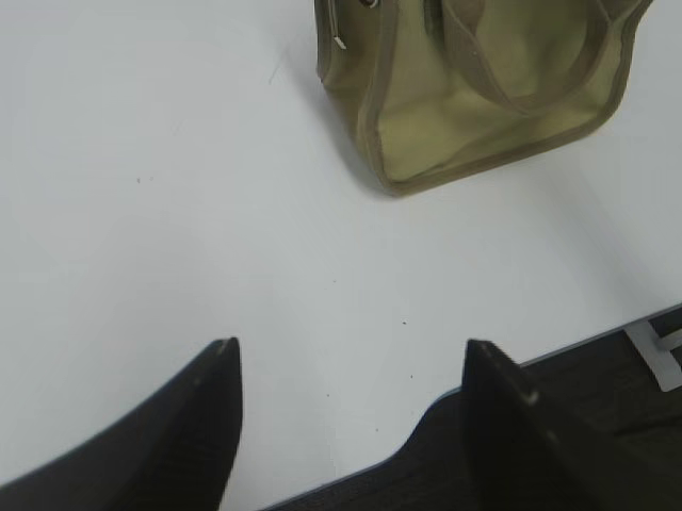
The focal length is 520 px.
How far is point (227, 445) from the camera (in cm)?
10.9
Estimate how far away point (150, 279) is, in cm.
37.9
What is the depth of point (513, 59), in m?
0.377
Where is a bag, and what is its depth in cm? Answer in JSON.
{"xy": [480, 96], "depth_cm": 38.7}
